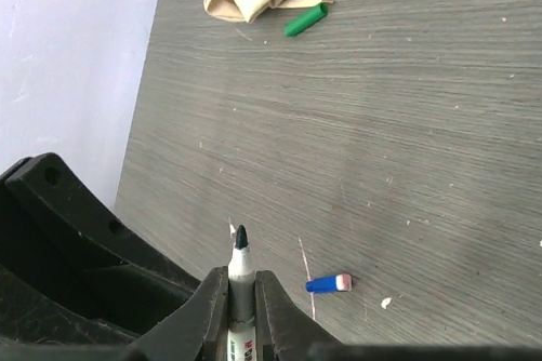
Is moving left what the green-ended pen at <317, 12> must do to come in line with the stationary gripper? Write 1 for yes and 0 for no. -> 1
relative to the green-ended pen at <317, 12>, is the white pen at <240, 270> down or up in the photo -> down
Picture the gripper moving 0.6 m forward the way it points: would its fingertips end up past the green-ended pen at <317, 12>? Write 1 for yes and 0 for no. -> 1
